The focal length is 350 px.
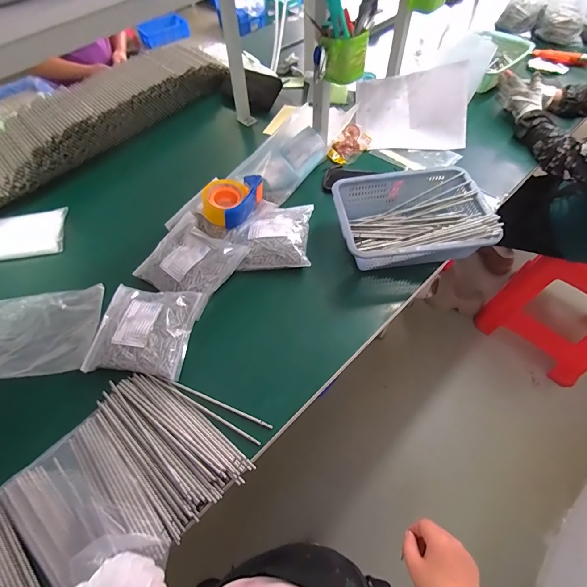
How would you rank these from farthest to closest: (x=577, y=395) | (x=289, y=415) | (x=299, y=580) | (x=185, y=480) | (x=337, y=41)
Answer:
(x=577, y=395), (x=337, y=41), (x=289, y=415), (x=185, y=480), (x=299, y=580)

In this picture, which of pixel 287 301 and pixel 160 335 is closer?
pixel 160 335

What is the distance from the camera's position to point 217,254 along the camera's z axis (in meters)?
0.761

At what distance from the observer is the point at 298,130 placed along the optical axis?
3.005 feet

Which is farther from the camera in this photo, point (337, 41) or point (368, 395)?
point (368, 395)

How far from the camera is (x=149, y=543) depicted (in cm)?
48.9

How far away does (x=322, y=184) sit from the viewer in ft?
3.046

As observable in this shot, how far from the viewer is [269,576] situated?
42.7 cm

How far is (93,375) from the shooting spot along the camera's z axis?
0.682m

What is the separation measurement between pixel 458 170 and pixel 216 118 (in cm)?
75.8

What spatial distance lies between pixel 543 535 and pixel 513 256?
967 millimetres

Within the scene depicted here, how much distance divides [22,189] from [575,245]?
149.8 cm

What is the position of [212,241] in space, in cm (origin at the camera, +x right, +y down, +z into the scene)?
(-18.0, -11.6, 78.8)

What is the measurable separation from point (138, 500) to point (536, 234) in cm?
126.6

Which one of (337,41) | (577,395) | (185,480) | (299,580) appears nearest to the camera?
(299,580)

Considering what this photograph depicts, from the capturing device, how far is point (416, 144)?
975 mm

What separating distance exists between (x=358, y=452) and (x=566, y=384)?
77.5 centimetres

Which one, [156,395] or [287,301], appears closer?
[156,395]

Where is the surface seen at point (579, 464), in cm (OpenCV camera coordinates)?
(89.8, 53.8, 112.5)

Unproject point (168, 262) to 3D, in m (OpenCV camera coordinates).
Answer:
(-0.268, -0.068, 0.762)

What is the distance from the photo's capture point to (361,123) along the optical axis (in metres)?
1.002

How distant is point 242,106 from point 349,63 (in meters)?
0.432

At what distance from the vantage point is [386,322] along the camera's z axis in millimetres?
705
